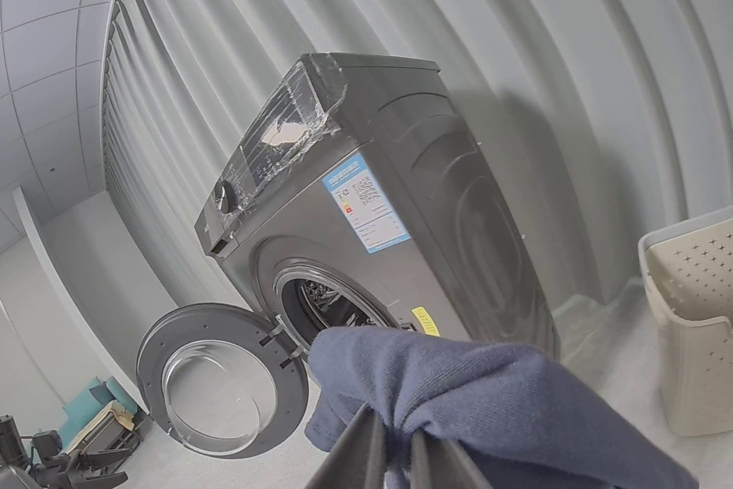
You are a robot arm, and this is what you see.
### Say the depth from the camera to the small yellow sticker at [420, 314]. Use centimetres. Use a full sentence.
Looking through the camera, the small yellow sticker at [420, 314] is about 36.6 cm away.

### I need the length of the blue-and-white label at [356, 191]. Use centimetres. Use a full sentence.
A ruler laid along the blue-and-white label at [356, 191] would read about 10.9 cm.

